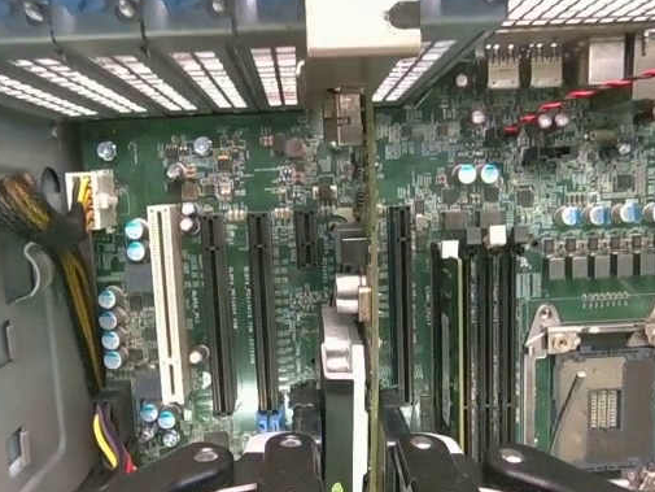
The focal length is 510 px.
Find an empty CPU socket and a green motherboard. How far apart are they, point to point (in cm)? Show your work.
Empty CPU socket: pixel (603, 408), depth ~ 23.9 cm
Green motherboard: pixel (279, 165), depth ~ 22.6 cm
Gap in the image plane ~ 18.9 cm
Depth gap = 23.9 - 22.6 = 1.3 cm
Distance = sqrt(gap in the image plane**2 + depth gap**2) = sqrt(18.9**2 + 1.3**2) = 18.9 cm
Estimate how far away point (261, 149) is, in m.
0.226
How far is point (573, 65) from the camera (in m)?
0.209
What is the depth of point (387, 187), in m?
0.228
